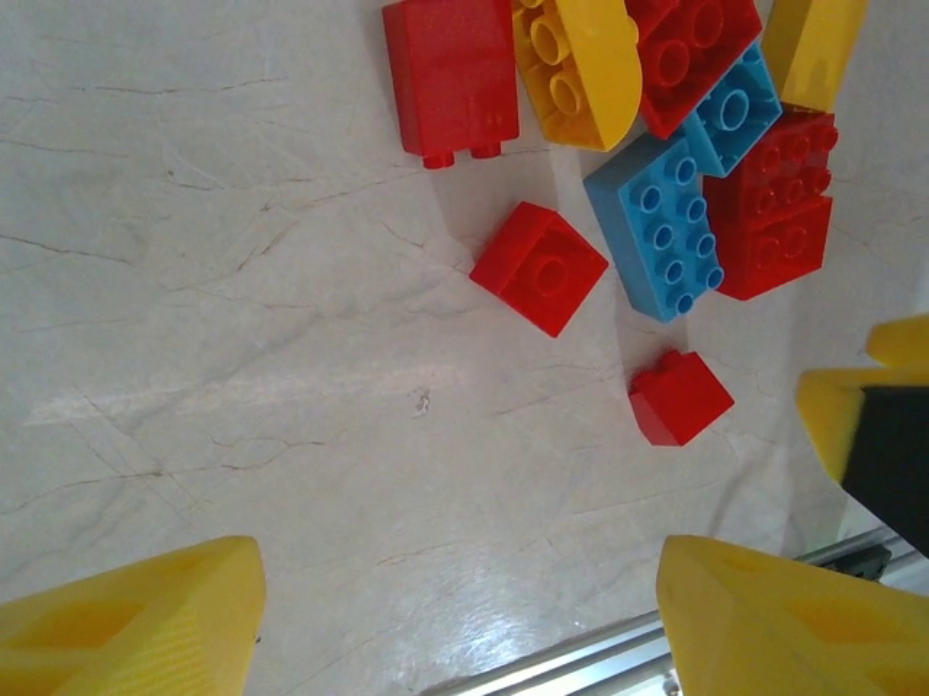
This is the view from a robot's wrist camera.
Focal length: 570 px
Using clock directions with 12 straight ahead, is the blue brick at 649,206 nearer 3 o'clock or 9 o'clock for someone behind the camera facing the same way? 3 o'clock
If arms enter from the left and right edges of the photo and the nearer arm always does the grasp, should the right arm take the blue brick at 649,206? Yes
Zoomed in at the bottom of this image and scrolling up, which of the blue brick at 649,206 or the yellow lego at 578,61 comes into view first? The blue brick
